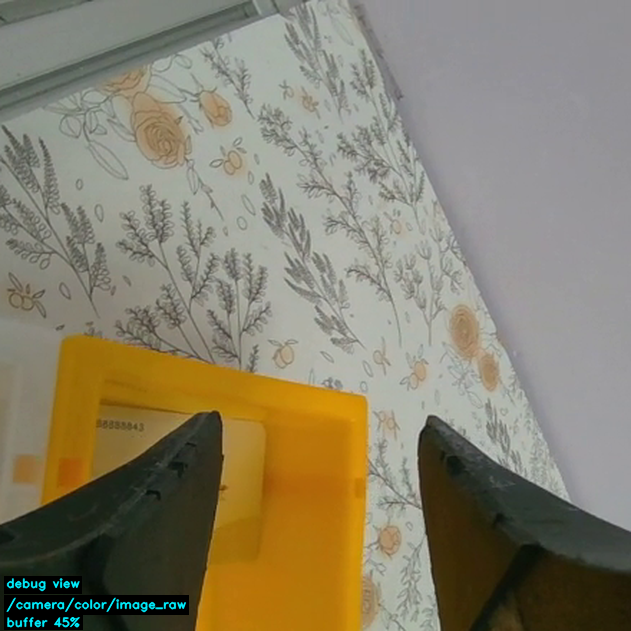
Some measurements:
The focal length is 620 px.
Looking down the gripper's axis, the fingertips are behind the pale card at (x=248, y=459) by 1.7 inches.
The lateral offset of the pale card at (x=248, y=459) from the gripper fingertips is 1.1 inches to the left.
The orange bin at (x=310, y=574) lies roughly 4.0 inches from the fingertips.
